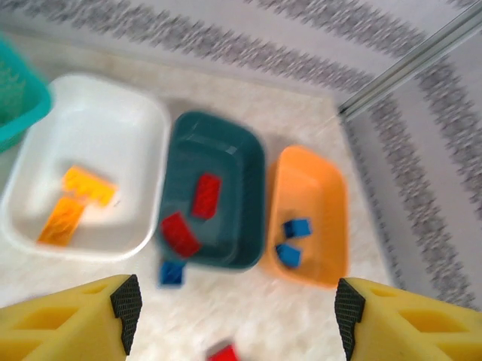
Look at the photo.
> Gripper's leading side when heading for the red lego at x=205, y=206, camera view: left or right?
Left.
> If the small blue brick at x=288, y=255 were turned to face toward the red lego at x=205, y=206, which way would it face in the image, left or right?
Left.
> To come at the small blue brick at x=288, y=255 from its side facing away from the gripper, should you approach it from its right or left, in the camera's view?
Right.
